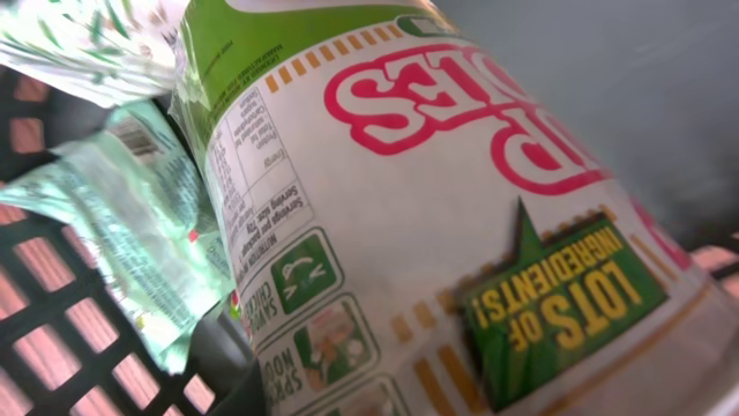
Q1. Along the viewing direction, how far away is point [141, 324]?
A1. Approximately 175 millimeters.

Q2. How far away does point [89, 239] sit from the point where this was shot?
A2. Approximately 168 millimeters.

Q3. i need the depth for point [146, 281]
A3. Approximately 175 millimeters.

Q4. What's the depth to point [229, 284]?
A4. Approximately 190 millimeters.

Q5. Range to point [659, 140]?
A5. Approximately 187 millimeters.

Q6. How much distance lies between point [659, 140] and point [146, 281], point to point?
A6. Approximately 261 millimeters.

